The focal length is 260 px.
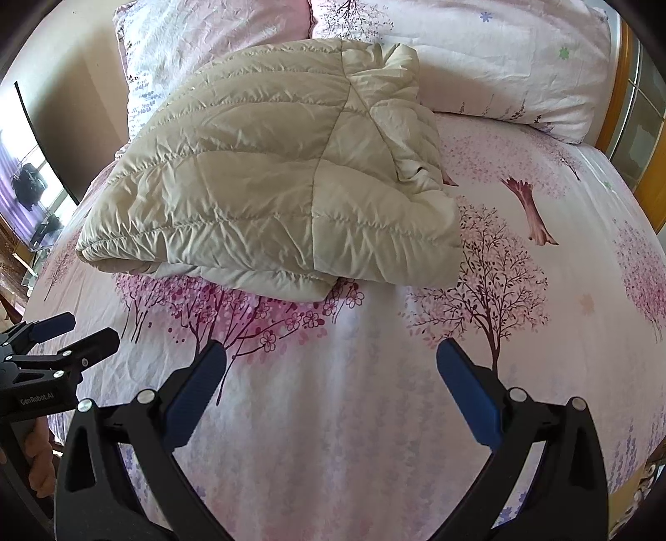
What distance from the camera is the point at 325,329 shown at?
0.18 m

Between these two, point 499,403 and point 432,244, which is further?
point 432,244

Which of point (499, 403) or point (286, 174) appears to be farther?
point (286, 174)

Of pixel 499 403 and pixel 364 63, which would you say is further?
pixel 364 63

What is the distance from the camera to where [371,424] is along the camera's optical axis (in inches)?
5.52

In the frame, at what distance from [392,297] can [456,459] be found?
0.13m

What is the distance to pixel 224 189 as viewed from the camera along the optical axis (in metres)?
0.14

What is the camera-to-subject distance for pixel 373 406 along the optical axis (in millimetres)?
147

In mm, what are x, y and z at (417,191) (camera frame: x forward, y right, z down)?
(175, 64, -60)

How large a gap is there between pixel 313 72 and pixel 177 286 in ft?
0.79

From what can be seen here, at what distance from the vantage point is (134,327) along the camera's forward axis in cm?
19.4

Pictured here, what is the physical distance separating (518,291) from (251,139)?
0.794 feet

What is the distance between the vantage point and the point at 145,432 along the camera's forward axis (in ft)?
0.15

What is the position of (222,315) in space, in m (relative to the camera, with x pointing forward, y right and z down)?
(0.196, -0.089, 0.036)

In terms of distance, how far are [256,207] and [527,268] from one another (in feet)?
0.76

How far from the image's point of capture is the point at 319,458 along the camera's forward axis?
131 mm

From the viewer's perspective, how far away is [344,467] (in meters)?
0.13

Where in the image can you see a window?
[29,187]
